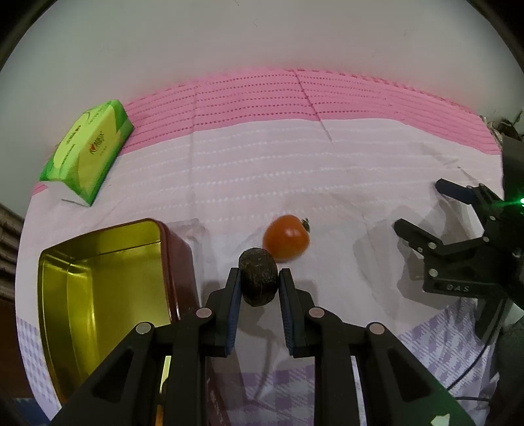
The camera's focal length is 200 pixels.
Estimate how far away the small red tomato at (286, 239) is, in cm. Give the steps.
Actual size ≈ 3.2 cm
Opposite edges: (286, 215), (286, 261)
Apparent size = 261 - 215 = 46 px
Distance from the camera = focal length × actual size / apparent size = 200 × 3.2 / 46 = 13.9 cm
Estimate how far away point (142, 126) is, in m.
0.233
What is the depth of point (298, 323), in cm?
7.2
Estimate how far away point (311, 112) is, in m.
0.223
